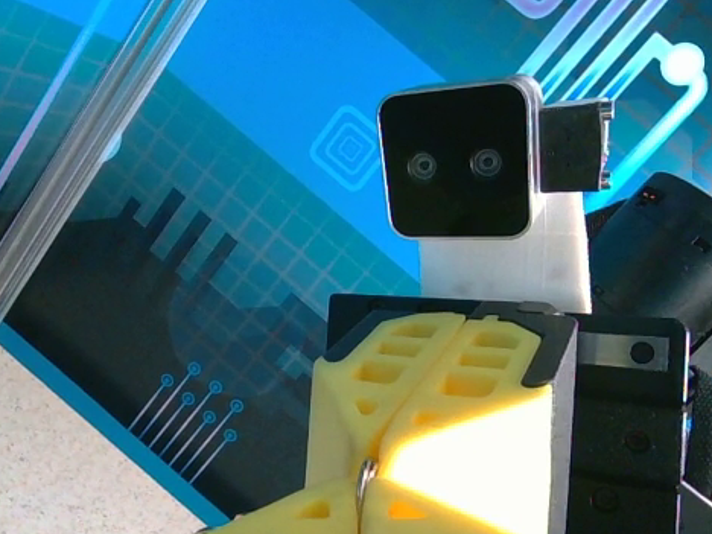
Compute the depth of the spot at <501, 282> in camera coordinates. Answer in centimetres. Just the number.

18.1

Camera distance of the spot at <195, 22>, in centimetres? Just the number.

68.6

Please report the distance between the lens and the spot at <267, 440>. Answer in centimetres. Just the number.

75.5

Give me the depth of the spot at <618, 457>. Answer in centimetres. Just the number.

15.0

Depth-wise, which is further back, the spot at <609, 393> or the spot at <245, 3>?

spot at <245, 3>

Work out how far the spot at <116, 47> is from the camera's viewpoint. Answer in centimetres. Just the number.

67.1

